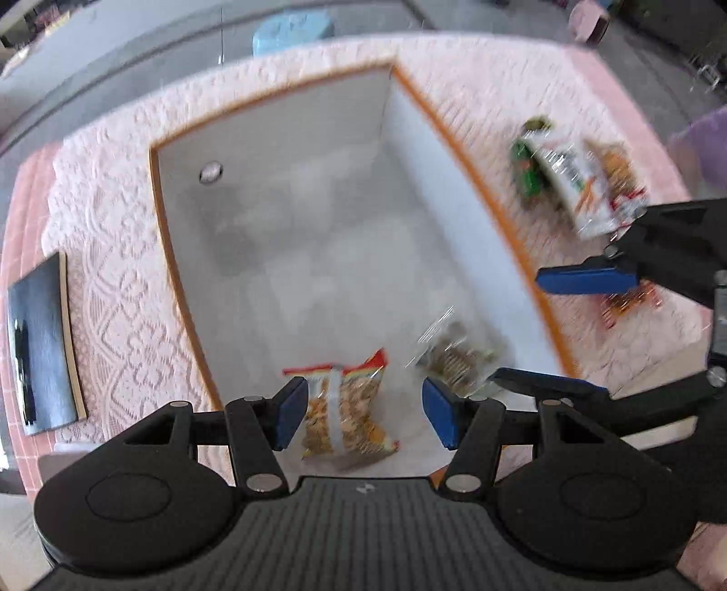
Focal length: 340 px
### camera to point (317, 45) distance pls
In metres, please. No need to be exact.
Somewhere near 0.39 m.

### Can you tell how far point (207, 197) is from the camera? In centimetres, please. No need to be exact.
That's 31 cm.

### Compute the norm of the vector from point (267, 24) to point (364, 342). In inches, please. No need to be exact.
Roughly 40 in in a straight line.

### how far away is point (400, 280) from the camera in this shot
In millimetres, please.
Roughly 324 mm from the viewpoint.

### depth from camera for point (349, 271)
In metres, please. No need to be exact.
Roughly 0.32 m.

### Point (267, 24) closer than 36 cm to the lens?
no

